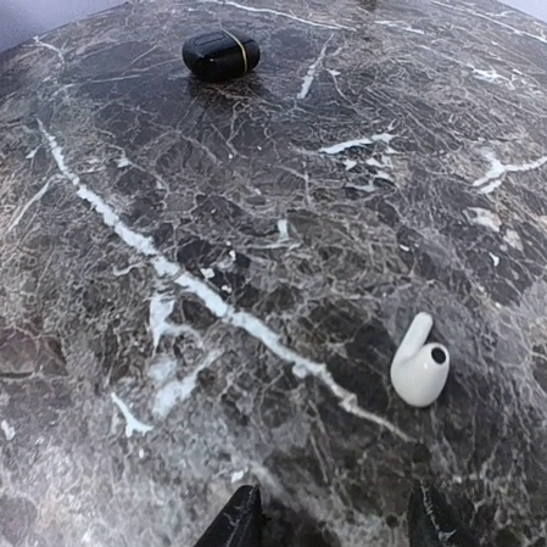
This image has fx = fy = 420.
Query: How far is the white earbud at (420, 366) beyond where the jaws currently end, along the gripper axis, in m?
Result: 0.027
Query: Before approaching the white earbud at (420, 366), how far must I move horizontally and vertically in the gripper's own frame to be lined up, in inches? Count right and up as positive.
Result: (0.9, 0.9)
